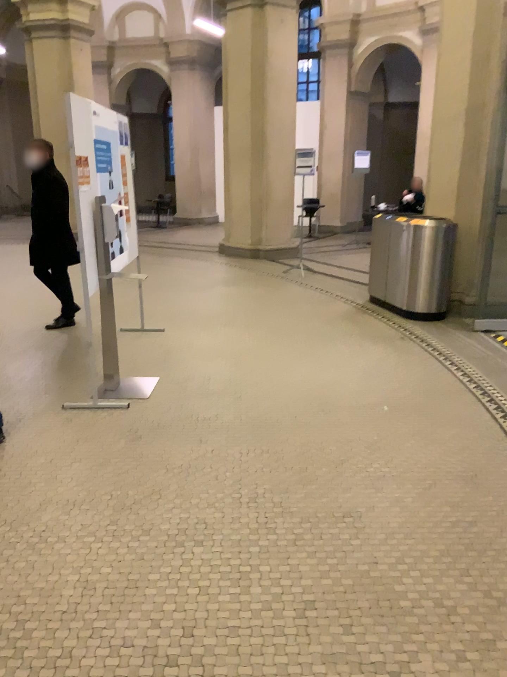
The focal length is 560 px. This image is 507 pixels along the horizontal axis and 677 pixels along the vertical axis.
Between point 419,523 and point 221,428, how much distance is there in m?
1.35

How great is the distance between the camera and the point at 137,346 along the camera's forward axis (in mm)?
4855

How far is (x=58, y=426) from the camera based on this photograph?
3430 mm

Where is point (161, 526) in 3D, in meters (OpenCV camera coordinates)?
(-0.40, 0.86, 2.48)

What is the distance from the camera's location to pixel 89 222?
3.71 m

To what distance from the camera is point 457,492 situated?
2736 millimetres

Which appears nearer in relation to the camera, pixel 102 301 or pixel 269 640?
pixel 269 640

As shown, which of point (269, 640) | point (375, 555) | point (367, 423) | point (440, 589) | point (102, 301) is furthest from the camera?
point (102, 301)

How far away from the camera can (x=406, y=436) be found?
3.31 meters

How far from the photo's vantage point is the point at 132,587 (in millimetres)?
2119

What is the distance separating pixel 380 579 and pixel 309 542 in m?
0.34

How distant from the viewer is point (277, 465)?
300 cm

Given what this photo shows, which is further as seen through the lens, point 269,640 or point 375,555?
point 375,555

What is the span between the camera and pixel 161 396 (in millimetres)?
3875

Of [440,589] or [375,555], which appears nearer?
[440,589]

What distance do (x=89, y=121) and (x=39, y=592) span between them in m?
3.11

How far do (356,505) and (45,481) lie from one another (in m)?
1.55

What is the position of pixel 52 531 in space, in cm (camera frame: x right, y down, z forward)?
(-87, 87, 244)

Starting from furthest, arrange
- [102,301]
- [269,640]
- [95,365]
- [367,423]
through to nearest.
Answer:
[95,365], [102,301], [367,423], [269,640]

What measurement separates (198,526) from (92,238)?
2092 millimetres

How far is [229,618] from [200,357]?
2794 millimetres

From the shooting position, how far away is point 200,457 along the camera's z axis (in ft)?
10.1

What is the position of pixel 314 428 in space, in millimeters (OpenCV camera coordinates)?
(377, 592, 3416)
